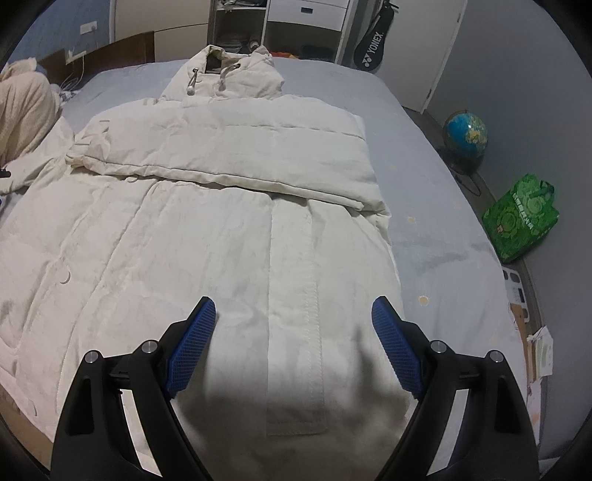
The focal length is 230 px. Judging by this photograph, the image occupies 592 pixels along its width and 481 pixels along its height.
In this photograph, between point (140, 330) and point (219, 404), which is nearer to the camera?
point (219, 404)

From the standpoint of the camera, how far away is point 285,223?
0.635 ft

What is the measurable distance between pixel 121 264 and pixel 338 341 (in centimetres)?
17.7

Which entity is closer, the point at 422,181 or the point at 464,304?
the point at 464,304

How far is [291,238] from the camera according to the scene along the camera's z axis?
0.18 m

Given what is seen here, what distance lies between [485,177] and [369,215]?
1515 mm

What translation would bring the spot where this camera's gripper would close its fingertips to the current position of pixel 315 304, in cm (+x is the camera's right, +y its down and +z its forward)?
(1.2, 0.5, 1.9)

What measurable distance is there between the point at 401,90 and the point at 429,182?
6.380 ft

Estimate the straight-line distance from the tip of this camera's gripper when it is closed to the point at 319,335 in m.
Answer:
0.03

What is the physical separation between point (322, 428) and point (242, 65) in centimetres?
51.5

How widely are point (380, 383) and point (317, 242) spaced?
11.7 centimetres

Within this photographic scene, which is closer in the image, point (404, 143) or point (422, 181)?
point (422, 181)

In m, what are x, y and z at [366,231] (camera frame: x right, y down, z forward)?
(0.067, -0.010, 0.207)

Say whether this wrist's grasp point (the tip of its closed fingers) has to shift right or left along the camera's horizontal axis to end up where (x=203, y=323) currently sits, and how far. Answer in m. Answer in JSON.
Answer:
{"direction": "left", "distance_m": 0.047}

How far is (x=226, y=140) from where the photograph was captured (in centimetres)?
23.4

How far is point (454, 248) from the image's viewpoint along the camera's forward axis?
25.1cm

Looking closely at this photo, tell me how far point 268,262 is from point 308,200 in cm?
8.1

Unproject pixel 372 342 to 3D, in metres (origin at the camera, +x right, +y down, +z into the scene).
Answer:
(0.053, 0.069, 0.140)

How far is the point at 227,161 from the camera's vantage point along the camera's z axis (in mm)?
217

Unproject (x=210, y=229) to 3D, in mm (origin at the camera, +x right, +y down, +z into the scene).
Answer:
(-71, -11, 180)

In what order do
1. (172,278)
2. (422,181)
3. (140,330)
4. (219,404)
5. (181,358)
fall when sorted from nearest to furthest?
(181,358)
(219,404)
(140,330)
(172,278)
(422,181)

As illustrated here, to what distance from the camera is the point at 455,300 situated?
0.20 metres

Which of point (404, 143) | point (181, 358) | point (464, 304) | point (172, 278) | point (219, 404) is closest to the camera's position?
point (181, 358)

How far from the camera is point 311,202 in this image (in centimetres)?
21.1

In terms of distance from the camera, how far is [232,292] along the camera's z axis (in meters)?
0.14

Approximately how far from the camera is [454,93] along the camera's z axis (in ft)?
4.13

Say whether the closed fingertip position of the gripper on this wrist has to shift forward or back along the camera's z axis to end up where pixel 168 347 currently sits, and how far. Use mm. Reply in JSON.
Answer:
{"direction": "back", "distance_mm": 57}
